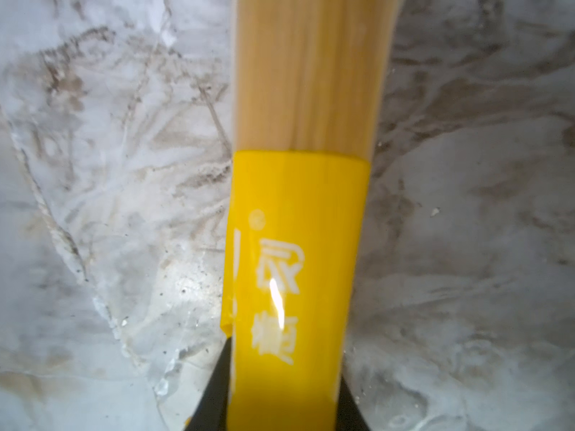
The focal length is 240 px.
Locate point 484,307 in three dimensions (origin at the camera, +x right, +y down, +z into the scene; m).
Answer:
(0.086, 0.038, 0.111)

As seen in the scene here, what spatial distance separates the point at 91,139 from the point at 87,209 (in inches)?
1.26

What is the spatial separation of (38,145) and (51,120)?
0.014 metres

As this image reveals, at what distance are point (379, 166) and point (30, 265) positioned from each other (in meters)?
0.178

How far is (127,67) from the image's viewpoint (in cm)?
10.8

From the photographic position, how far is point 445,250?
109 millimetres

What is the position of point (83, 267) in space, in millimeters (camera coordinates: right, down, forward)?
(-103, 24, 117)

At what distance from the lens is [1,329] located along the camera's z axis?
121 millimetres

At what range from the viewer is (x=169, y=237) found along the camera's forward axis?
0.373ft

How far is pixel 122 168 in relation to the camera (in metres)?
0.112

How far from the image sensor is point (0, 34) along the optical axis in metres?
0.110

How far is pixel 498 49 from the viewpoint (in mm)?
103

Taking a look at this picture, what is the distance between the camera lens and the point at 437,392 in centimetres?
11.4

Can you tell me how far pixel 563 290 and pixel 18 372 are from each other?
0.872ft

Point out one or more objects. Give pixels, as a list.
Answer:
- long yellow PASTATIME pack (296, 242)
